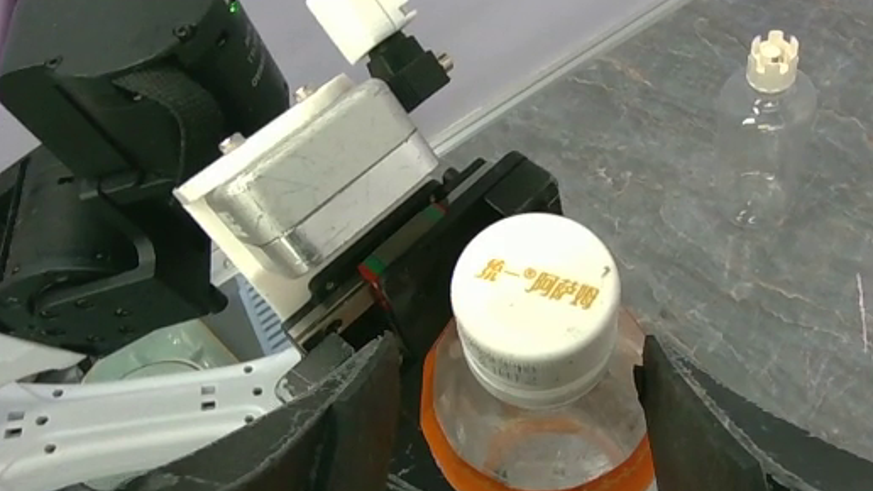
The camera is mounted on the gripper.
> Which side of the white cap at [537, 288] would I tap, right or left as seen in the image, to move it farther from the bottle at [765, 105]?
Right.
> If a torch held at the camera lights two identical objects, which ends up lit more weakly, the bottle at [765, 105] or the white cap at [537, 288]?
The bottle.
> Suppose a cable pulls the bottle at [765, 105] and the white cap at [537, 288] toward the lens at the same speed. Does the white cap at [537, 288] arrive first?
Yes.
> If a list named the white cap at [537, 288] as the compact one and the bottle at [765, 105] as the bulky one, would the list contain an error?
No.
> Which of the white cap at [537, 288] or the bottle at [765, 105] would come nearer the other if slid leftward in the camera's view?
The bottle.
> If the length of the bottle at [765, 105] is found by multiplying the length of the white cap at [537, 288] by some factor, would a factor bigger than 1 be wrong?
No.
